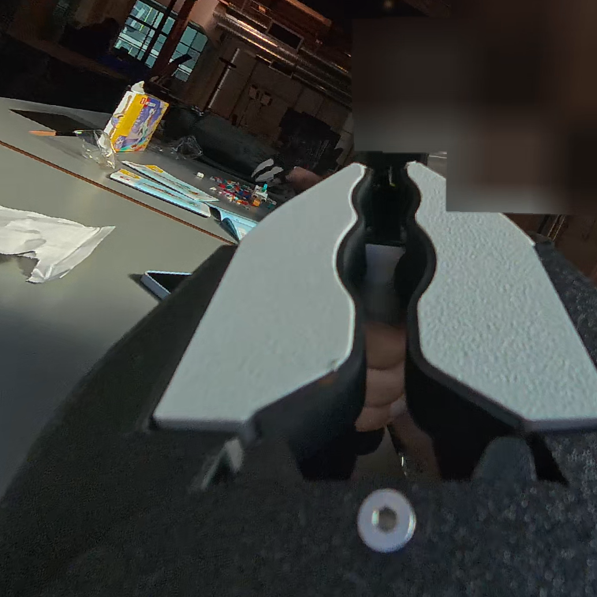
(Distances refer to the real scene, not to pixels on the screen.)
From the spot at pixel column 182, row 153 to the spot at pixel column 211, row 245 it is 0.85 m.
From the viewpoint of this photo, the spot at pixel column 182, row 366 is 0.08 m away.
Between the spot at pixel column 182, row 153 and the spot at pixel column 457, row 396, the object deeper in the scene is the spot at pixel column 182, row 153.
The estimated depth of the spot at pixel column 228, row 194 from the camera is 1.22 m.
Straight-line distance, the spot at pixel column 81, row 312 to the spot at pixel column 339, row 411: 0.37 m.
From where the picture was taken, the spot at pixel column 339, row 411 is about 0.08 m away.
